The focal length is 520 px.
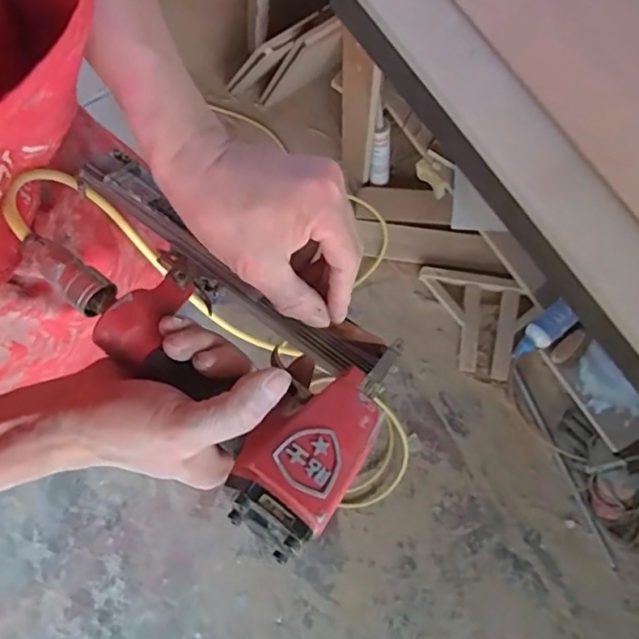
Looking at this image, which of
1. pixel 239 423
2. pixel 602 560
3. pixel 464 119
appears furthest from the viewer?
pixel 602 560

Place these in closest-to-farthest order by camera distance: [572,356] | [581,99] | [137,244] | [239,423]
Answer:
[239,423] → [581,99] → [137,244] → [572,356]

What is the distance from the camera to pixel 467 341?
1.222 metres

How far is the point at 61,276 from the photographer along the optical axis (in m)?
0.315

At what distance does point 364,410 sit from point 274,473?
6.4cm

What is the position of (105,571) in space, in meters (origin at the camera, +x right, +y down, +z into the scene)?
(-0.470, 0.552, 1.178)

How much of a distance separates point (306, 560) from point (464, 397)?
19.79 inches

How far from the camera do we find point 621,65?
0.395 meters

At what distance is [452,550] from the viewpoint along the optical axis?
1153 mm

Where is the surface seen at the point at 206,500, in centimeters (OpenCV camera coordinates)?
(-25.4, 40.6, 120.0)

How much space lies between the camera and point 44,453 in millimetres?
275

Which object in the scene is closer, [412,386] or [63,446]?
[63,446]

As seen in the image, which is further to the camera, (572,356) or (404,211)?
(404,211)

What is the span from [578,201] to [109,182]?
15.69 inches

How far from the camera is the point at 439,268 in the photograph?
119.9cm

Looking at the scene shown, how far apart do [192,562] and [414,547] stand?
493mm

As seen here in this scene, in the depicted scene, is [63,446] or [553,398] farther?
[553,398]

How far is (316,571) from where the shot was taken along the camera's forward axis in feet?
3.798

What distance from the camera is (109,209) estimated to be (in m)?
0.522

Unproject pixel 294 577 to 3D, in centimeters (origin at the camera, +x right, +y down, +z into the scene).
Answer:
(-5.3, 55.6, 115.9)

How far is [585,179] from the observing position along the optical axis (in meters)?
0.473

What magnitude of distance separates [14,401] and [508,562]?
1.124m

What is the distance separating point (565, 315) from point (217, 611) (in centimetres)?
95.3
